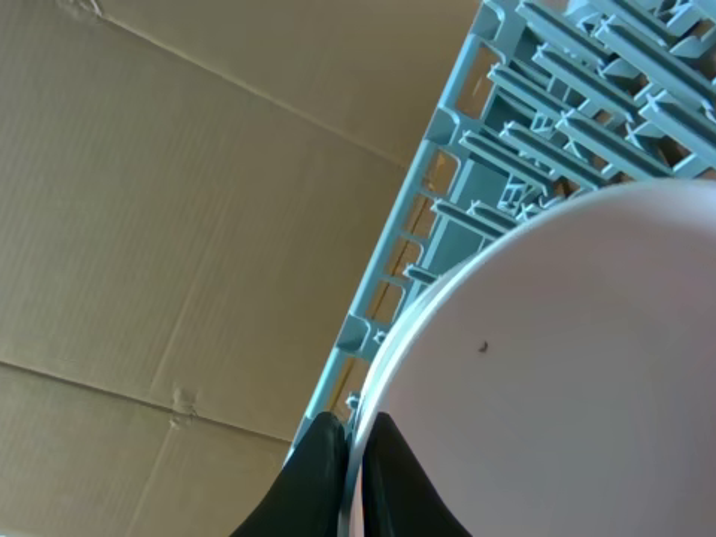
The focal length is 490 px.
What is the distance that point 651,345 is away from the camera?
0.407 ft

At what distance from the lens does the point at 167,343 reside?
0.56 m

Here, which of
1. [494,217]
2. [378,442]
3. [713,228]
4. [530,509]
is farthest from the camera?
[494,217]

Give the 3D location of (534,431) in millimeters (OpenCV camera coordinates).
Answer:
(46, 43, 127)

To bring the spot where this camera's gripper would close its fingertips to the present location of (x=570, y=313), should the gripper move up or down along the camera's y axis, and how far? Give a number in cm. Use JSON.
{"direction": "up", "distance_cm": 2.3}

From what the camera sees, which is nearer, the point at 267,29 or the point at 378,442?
the point at 378,442

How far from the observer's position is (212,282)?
22.17 inches

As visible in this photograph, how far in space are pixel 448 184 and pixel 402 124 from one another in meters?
0.20

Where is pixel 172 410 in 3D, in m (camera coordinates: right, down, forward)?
(-0.225, 0.173, 0.579)

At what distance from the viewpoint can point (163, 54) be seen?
1.640 feet

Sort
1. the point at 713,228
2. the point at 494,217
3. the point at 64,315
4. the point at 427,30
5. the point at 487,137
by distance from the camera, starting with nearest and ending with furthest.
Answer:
the point at 713,228 → the point at 494,217 → the point at 487,137 → the point at 64,315 → the point at 427,30

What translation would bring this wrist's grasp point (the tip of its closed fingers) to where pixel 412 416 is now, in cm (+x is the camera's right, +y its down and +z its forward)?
(1.6, 0.1, 1.8)

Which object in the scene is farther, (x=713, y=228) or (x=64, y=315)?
(x=64, y=315)

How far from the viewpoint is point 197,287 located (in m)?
0.56

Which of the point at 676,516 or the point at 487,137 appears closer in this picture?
the point at 676,516

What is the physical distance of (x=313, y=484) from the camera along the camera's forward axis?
0.216 ft

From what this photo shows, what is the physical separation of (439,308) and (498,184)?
1.104 ft

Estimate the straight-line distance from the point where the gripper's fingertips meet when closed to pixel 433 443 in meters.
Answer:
0.03

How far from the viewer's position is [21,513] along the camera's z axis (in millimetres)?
551

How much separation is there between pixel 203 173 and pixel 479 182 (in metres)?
0.30

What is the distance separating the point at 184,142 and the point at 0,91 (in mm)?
177

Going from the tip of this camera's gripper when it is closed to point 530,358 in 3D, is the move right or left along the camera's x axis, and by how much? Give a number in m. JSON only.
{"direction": "right", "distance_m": 0.047}

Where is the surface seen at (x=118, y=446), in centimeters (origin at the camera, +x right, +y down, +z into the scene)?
(-28.7, 21.4, 56.9)

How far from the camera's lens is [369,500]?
7.3cm

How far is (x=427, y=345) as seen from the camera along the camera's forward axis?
0.368 ft

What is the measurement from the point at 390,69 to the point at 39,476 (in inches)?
24.79
